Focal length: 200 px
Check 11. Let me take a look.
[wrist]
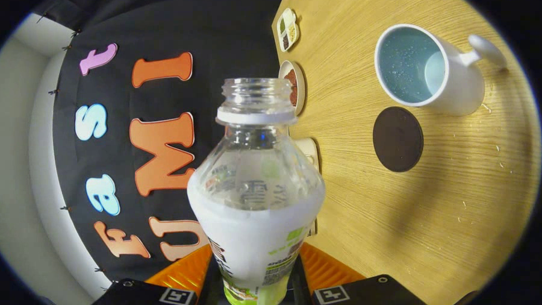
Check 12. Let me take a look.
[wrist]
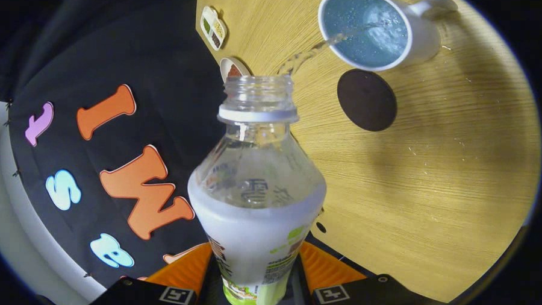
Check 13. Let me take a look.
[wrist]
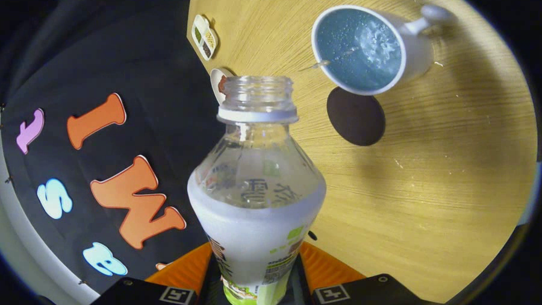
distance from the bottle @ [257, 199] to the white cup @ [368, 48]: 26.3 cm
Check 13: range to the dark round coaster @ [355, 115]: 29.7 cm
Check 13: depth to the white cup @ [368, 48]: 20.5 cm
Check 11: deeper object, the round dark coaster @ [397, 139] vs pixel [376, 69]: The round dark coaster @ [397, 139]
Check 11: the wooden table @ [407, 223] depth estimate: 24.7 cm
